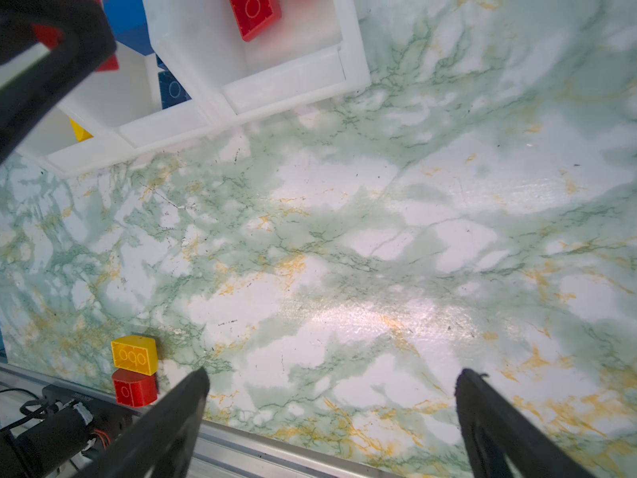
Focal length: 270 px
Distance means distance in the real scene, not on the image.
The spot at pixel (x=239, y=271) is how far from the spot at pixel (x=549, y=256)? Roughly is fine.
10 in.
How far into the scene is the spot at pixel (x=408, y=169), counting from the camera? Roughly is fine.
8 in.
Is the spot at pixel (x=194, y=180) in front of the spot at pixel (x=549, y=256), as seen from the camera?
No.
What depth would a depth sensor at the camera report for the spot at pixel (x=75, y=126)? Roughly is fine.
11 in.
Length of the straight line joining the spot at pixel (x=85, y=100) and the spot at pixel (x=471, y=185)? Roughly is fine.
12 in.
Report the point-to-point distance between the spot at pixel (x=408, y=169) and the spot at pixel (x=75, y=126). Roughly is fine.
13 in.
depth of the spot at pixel (x=471, y=185)
Roughly is fine.
7 in.
